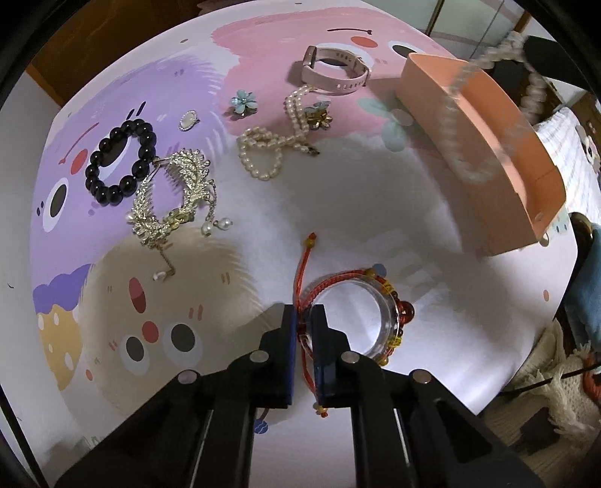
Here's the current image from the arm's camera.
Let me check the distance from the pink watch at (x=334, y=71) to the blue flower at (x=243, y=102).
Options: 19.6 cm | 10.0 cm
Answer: 10.0 cm
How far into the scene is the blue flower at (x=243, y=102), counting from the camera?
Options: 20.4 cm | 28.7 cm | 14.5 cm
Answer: 14.5 cm
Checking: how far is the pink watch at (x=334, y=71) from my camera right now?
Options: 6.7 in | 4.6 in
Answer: 6.7 in
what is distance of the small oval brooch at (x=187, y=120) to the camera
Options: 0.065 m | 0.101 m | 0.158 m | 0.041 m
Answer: 0.158 m
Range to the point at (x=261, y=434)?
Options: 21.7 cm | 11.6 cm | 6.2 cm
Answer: 11.6 cm
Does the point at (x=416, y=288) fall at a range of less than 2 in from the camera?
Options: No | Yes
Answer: No
